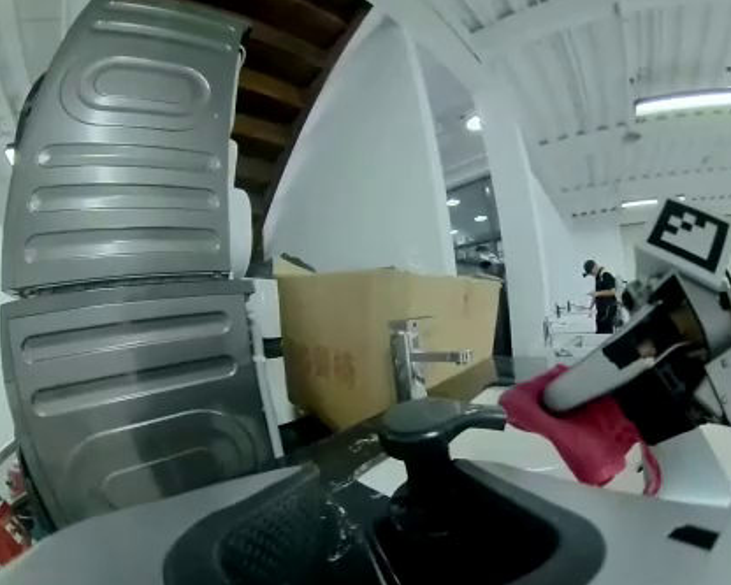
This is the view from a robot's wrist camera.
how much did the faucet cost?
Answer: Can't tell the faucet's price from a photo.
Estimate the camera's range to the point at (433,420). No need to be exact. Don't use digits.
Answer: Eight centimetres
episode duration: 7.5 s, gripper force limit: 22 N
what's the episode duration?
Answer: The episode duration is 7.5 s.
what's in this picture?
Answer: A wide-angle view of a bright white indoor space with a big cardboard box beside a chrome faucet, stacked grey metal panels on the left, a gripper holding a red cloth on the right, and a person in dark clothes in the background.
